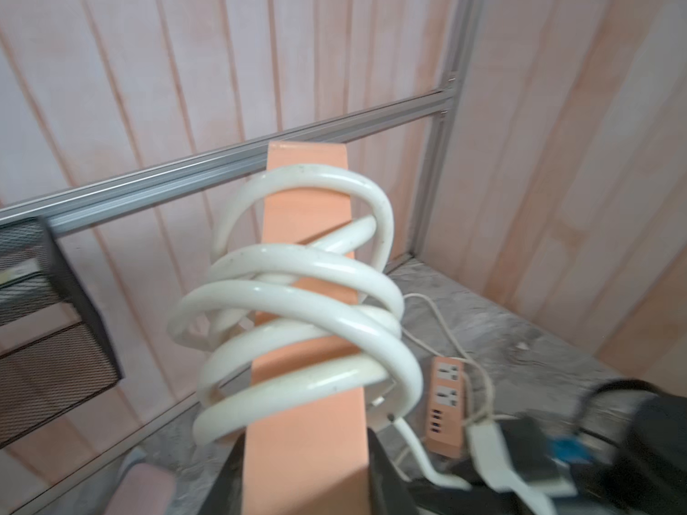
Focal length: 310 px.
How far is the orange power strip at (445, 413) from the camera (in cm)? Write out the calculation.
True size ~ 15.1 cm
Edges: (443, 455), (449, 358)
Size in the image = sqrt((449 - 443)**2 + (455 - 358)**2) = 97 px
Depth = focal length * true size / size in the image = 310 * 15.1 / 97 = 48.3 cm
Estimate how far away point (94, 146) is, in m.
0.319
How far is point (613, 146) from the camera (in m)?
0.512
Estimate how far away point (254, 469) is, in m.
0.071
